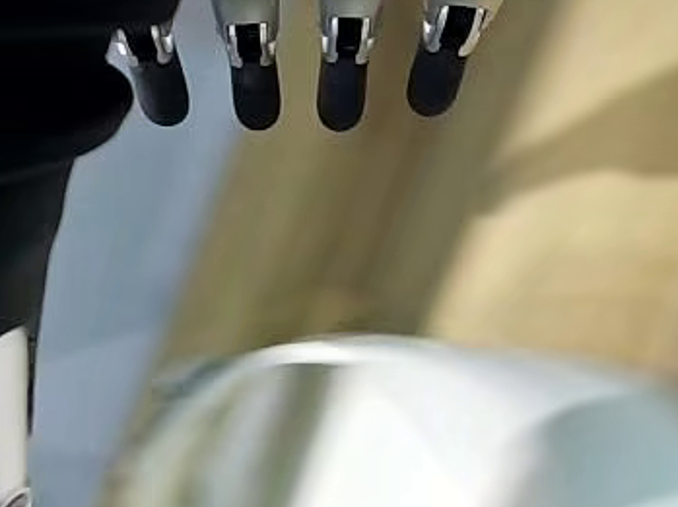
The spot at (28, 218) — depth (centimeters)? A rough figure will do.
Close to 6 centimeters.
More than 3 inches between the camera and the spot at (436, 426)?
Yes.
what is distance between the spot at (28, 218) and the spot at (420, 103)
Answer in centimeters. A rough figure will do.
Roughly 13 centimeters in a straight line.
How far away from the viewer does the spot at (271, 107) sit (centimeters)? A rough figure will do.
It's about 18 centimeters away.
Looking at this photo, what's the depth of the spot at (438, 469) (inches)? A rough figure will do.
Around 6 inches.
